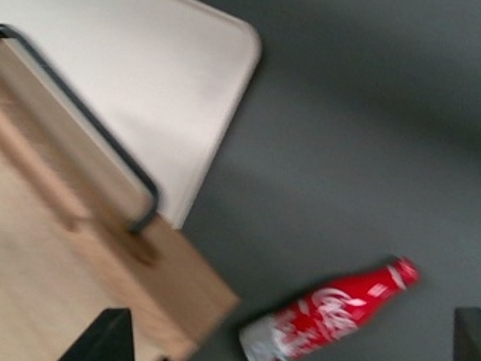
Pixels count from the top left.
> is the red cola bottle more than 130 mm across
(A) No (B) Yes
A
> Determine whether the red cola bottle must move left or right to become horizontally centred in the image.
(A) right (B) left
B
